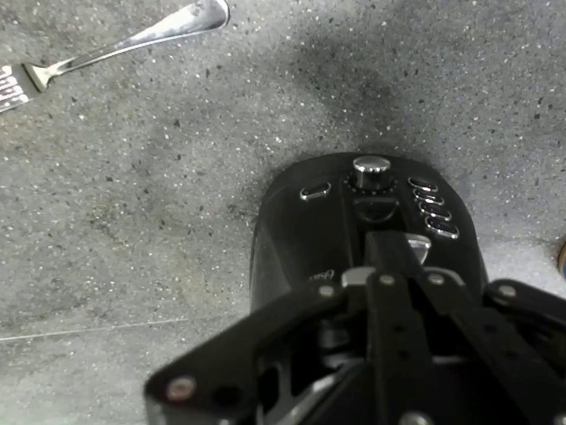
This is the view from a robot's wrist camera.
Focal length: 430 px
Q: Was the camera aimed too far left to have the round knob centred?
A: Yes.
Q: Is it false that the round knob sits left of the photo's centre?
A: Yes.
